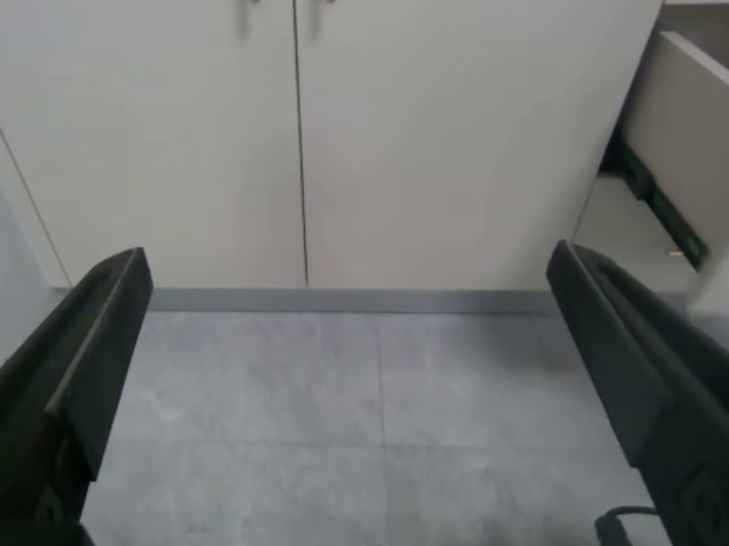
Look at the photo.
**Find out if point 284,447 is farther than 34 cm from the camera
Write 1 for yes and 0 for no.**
1

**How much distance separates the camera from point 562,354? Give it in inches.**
38.0 in or so.

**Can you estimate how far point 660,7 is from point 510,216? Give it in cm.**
30.4 cm

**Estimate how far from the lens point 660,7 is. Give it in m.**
It's roughly 0.622 m from the lens.

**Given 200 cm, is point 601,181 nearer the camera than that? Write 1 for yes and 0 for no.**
1

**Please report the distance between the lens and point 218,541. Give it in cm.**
Around 68.9 cm.

